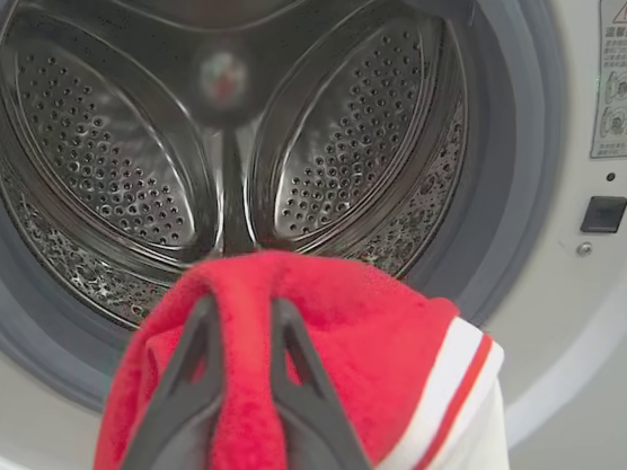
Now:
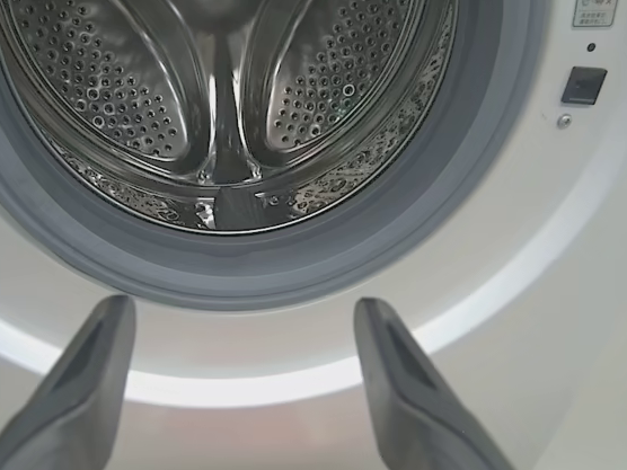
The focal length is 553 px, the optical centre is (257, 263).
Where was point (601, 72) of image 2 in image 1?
[622, 201]
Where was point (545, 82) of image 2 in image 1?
[562, 212]
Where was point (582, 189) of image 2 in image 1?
[606, 317]
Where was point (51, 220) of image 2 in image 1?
[42, 352]
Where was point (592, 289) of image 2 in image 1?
[621, 417]
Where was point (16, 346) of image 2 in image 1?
out of view
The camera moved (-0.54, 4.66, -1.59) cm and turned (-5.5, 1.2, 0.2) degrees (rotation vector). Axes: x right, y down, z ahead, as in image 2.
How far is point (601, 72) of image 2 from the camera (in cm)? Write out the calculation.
In image 1: (622, 201)
Lens distortion: too large to triangulate
Depth: about 30.8 cm
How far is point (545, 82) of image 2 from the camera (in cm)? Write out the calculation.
In image 1: (562, 212)
Lens distortion: small
Without the rotation = (562, 212) rotated by (5.5, -1.2, -0.2) degrees = (551, 158)
Parallax in y = 158 - 82 = 76 px
Pixels from centre = 158 - 263 = -105 px
Depth = (focal length * move down - pixels from centre * move ahead) / parallax = (553 * 4.66 - (-105) * (-1.59)) / 76 = (2576.98 - 166.95) / 76 = 2410.03 / 76 = 31.7 cm
